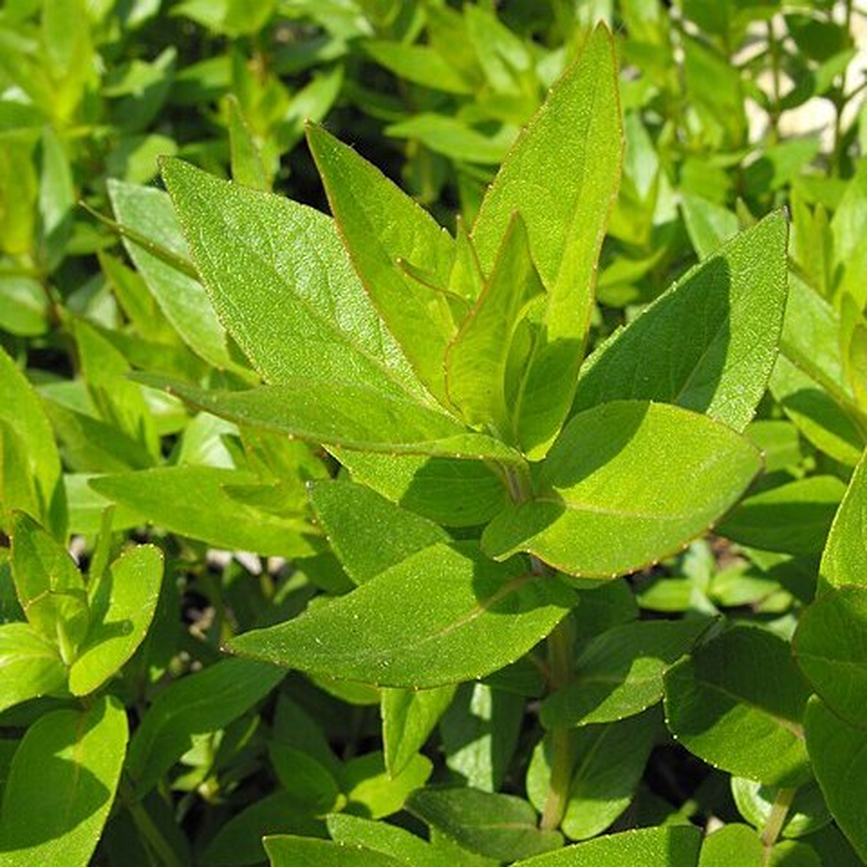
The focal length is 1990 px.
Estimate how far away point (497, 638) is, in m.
0.327
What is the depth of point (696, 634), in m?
0.358
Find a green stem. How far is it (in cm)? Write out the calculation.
Location: (775, 820)
Endpoints: (764, 862), (786, 790)
Apparent span = √((786 − 764)² + (862 − 790)²) = 75 px
Real span ≈ 1.4 cm
Depth = focal length × real span ÷ apparent span = 1990 × 1.4 ÷ 75 = 37.1 cm
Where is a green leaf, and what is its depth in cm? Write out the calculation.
Location: (560, 226)
Endpoints: (531, 454), (600, 27)
Apparent span = √((600 − 531)² + (454 − 27)²) = 433 px
Real span ≈ 7.0 cm
Depth = focal length × real span ÷ apparent span = 1990 × 7.0 ÷ 433 = 32.2 cm
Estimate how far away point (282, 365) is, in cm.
33.3
